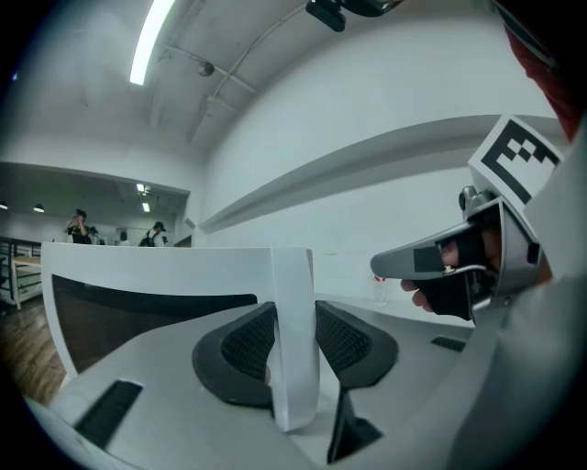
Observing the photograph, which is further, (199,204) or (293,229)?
(199,204)

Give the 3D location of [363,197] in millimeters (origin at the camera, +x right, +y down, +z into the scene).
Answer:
(358, -189, 670)

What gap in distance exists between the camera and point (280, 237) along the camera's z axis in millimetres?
1027

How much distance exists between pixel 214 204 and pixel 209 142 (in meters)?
1.584

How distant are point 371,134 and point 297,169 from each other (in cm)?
43.5

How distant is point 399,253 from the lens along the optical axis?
0.109 metres

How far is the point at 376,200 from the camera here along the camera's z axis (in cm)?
62.8

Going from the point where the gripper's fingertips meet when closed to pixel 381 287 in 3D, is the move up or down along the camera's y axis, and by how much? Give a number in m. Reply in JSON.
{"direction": "down", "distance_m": 0.177}

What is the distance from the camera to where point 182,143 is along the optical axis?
1.892 m

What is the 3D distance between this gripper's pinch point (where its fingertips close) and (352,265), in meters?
0.649

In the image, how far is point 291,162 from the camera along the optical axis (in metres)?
0.797

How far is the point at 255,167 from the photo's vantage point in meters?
1.054

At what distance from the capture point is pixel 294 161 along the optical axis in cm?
77.8

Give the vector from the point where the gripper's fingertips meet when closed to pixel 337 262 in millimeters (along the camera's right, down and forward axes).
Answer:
(222, 106, 624)

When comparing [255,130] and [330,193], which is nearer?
[330,193]

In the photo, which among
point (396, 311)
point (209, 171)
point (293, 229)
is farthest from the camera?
point (209, 171)

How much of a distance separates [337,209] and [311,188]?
242 mm

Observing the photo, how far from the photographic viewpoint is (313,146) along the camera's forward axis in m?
0.702

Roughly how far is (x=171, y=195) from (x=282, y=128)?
14.111 feet

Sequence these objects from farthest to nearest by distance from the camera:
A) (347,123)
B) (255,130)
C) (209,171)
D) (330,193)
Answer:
(209,171) → (255,130) → (330,193) → (347,123)

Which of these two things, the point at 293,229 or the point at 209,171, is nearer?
the point at 293,229

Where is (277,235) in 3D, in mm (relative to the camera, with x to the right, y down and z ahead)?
(-135, 11, 1048)

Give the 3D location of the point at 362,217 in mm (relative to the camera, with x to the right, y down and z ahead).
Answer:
(347, -87, 669)

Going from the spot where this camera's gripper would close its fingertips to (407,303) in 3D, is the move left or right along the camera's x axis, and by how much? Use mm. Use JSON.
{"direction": "right", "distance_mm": 485}

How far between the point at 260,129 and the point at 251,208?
2.516 feet

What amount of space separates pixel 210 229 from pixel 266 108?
1.860 m

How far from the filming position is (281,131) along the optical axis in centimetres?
89.9
